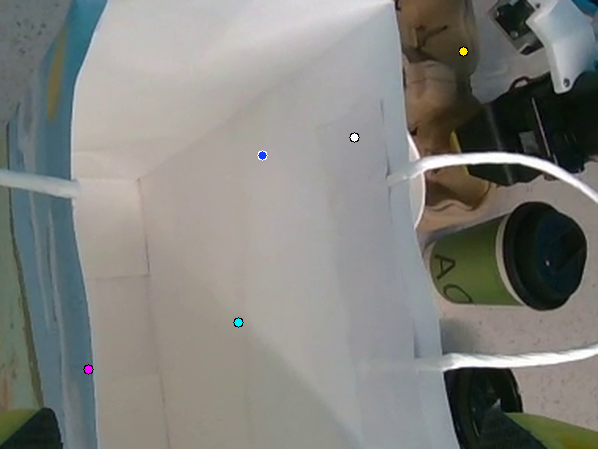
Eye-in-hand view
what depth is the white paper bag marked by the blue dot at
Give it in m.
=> 0.285 m
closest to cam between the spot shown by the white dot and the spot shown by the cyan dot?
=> The spot shown by the white dot
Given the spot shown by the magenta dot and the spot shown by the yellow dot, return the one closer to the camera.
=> The spot shown by the magenta dot
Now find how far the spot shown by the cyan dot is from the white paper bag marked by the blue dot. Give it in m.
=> 0.095 m
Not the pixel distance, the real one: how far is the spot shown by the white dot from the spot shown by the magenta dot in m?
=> 0.133 m
